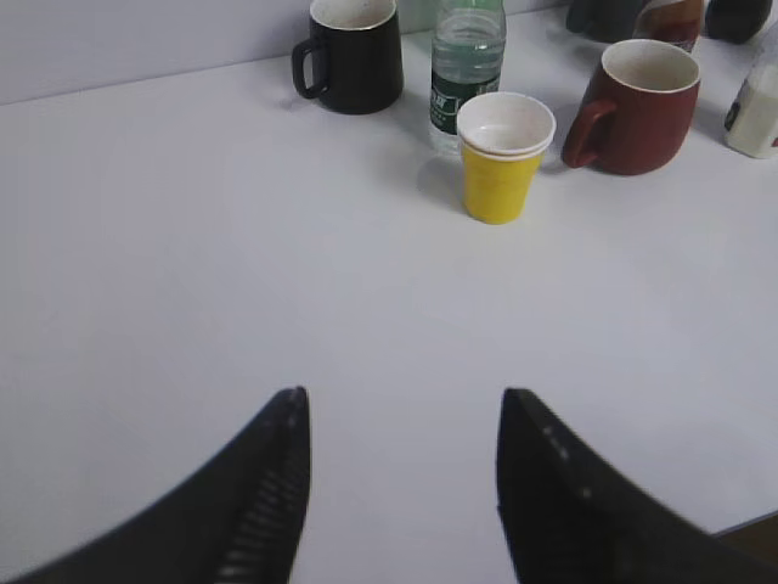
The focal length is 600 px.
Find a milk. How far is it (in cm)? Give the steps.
Position in the image: (751, 121)
Opposite edges: (751, 73), (751, 156)
Apparent size = 156 - 73 = 83 px
True size ~ 7.1 cm
Depth = focal length * true size / apparent size = 600 * 7.1 / 83 = 51.3 cm
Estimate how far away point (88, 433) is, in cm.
36.9
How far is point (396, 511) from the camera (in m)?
0.334
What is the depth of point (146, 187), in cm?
51.9
